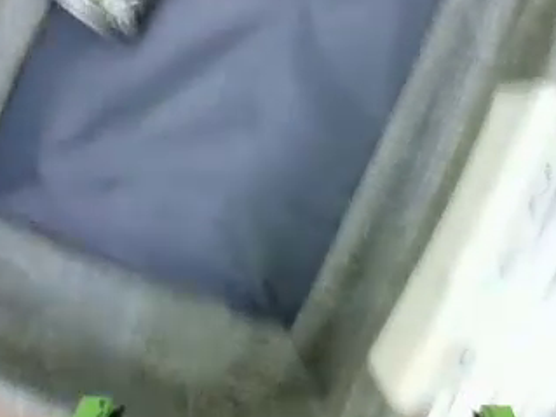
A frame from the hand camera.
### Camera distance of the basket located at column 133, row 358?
26.1 cm

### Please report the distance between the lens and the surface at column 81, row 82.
27.1 cm

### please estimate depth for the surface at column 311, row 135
28.1 cm

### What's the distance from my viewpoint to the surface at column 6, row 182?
26.9 cm

